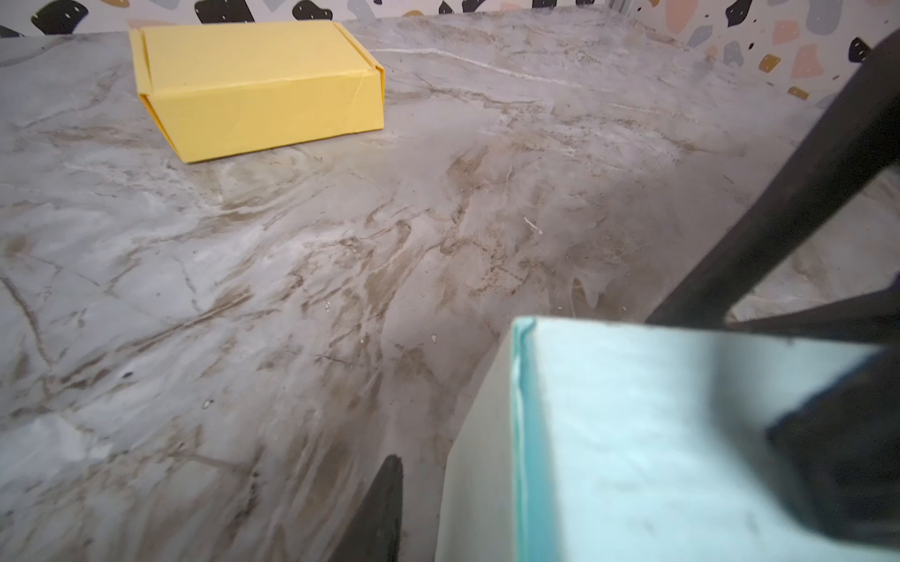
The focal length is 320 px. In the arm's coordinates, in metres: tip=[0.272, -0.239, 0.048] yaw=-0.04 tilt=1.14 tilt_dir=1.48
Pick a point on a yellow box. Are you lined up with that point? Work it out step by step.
Yellow box: pixel (239, 86)
Spot straight below the gripper: (431, 500)
Offset right in the image ~ -0.130 m
Offset up in the image ~ 0.208 m
Image right, in the arm's axes = (cos(yaw), sin(yaw)) = (cos(-0.04), sin(-0.04)) = (0.999, -0.040)
Image up, in the arm's axes = (-sin(yaw), cos(yaw)) = (0.040, 0.999)
Move = offset right * image right + offset up * image up = -0.130 * (0.999, -0.040) + 0.208 * (0.040, 0.999) = (-0.122, 0.213) m
Goal = tip + move = (0.272, -0.239) + (-0.122, 0.213) = (0.150, -0.026) m
Length of the move = sqrt((-0.122)**2 + 0.213**2) = 0.245 m
Lined up (within 0.02 m)? 0.245 >= 0.02, so no
